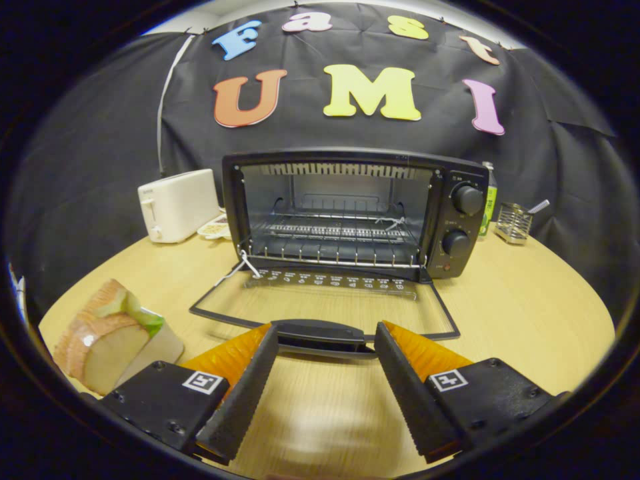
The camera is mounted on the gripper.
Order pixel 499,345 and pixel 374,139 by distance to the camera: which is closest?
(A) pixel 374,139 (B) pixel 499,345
(B) pixel 499,345
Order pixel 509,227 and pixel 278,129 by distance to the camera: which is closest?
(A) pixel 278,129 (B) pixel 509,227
(B) pixel 509,227
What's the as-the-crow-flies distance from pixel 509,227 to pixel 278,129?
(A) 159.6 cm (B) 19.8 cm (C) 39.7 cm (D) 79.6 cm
(D) 79.6 cm
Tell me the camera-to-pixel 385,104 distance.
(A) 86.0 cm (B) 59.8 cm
(B) 59.8 cm
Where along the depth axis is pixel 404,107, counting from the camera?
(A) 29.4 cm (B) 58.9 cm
(B) 58.9 cm
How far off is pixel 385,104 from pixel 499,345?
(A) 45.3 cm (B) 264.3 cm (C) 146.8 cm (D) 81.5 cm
(D) 81.5 cm
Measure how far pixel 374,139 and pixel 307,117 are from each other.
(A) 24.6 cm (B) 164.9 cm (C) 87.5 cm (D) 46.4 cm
(A) 24.6 cm
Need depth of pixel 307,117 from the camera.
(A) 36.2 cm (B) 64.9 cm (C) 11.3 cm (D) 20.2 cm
(B) 64.9 cm
